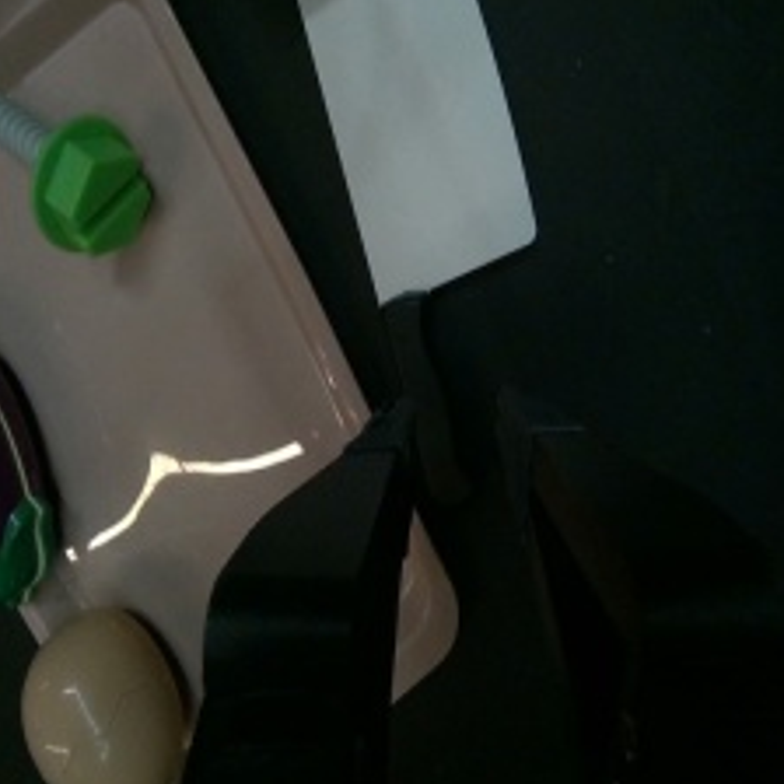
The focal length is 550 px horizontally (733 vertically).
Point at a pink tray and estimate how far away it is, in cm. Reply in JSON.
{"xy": [229, 295], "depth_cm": 19.5}
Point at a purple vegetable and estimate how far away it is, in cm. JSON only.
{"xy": [5, 470], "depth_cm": 19.1}
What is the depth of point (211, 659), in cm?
7.1
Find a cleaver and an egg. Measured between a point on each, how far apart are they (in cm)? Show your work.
Cleaver: at (421, 103), depth ≈ 18.4 cm
Egg: at (96, 708), depth ≈ 17.6 cm
Offset in the image plane ≈ 18.2 cm
Depth offset = 18.4 - 17.6 = 0.8 cm
Distance = √(offset in the image plane² + depth offset²) = √(18.2² + 0.8²) = 18.2 cm
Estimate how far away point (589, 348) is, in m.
0.189
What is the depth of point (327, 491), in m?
0.096
